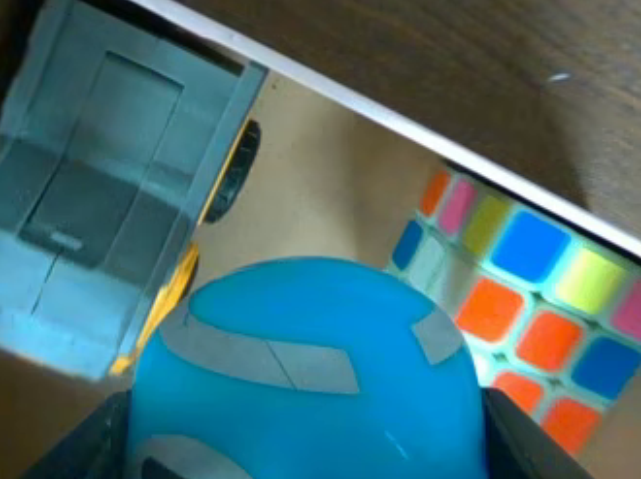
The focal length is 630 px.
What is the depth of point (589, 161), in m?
0.213
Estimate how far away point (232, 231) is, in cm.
20.8
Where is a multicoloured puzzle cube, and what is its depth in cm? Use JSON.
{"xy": [560, 311], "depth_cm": 16.3}
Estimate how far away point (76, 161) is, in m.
0.136
